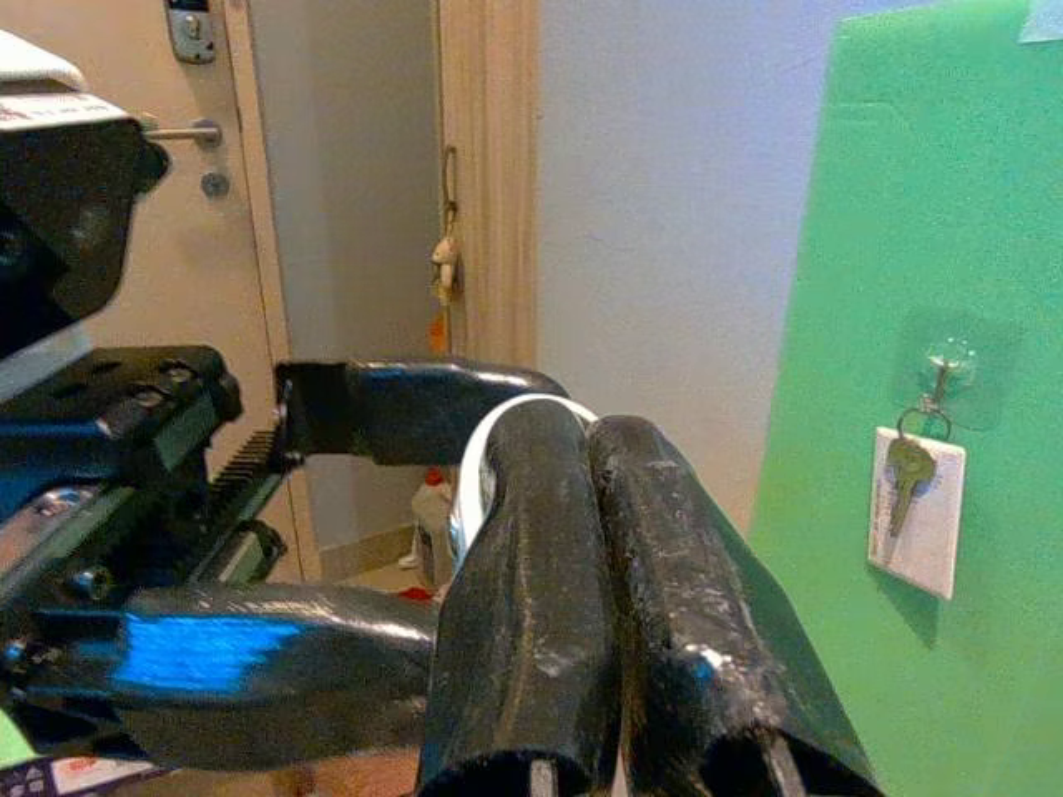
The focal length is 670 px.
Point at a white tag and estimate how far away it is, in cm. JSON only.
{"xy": [920, 555], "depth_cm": 33.9}
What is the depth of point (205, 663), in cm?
9.1
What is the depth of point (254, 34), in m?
1.11
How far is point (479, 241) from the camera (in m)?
0.99
